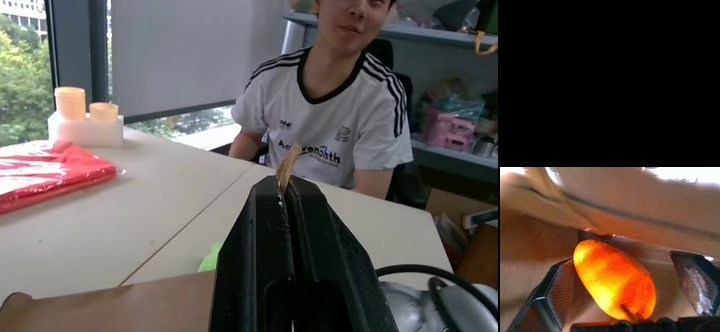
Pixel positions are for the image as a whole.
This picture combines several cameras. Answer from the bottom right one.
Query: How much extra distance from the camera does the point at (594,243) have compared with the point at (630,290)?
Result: 0.022m
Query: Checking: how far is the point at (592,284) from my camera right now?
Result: 0.088m
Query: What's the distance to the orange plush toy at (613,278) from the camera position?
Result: 0.086m
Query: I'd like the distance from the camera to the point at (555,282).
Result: 0.073m
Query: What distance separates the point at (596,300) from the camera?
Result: 0.089m
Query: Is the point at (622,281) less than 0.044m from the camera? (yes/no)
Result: No
